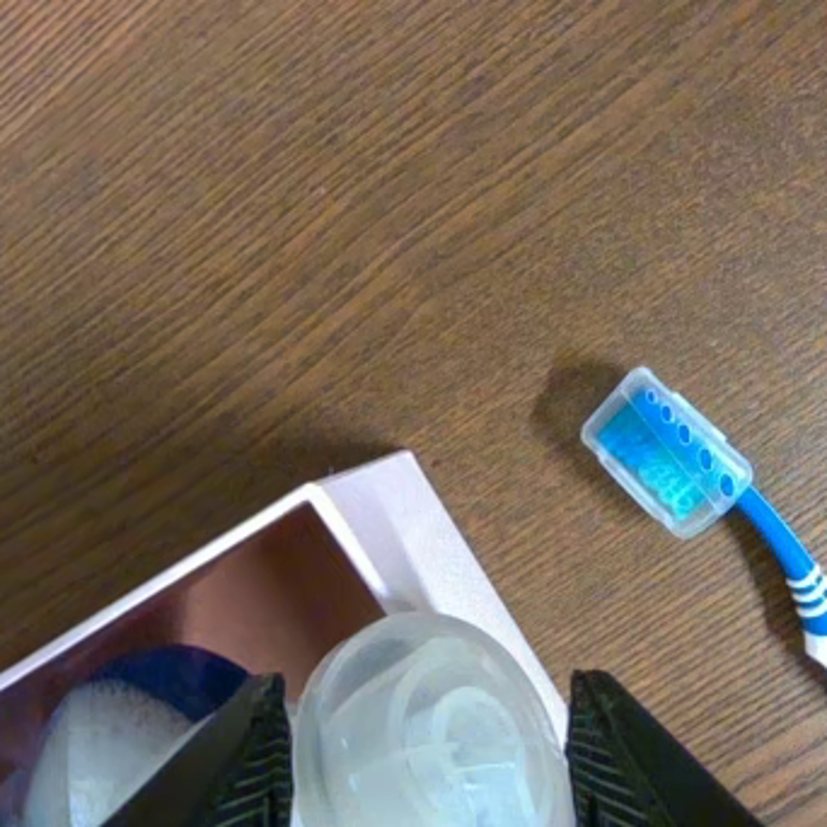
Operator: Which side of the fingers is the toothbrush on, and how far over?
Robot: right by 5.1 centimetres
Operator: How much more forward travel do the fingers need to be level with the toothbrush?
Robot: 8.6 centimetres
